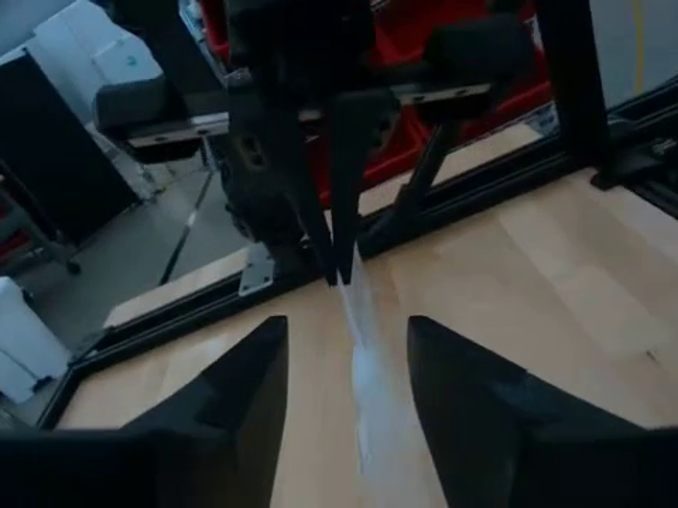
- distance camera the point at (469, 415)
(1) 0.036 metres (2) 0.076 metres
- (2)
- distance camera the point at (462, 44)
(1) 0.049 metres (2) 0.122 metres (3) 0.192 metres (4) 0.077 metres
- (3)
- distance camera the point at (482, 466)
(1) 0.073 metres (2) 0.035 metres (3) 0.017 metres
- (1)
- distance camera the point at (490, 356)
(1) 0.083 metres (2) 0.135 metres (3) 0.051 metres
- (1)
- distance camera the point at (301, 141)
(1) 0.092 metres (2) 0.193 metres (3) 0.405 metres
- (2)
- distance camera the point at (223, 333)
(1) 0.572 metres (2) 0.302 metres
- (1)
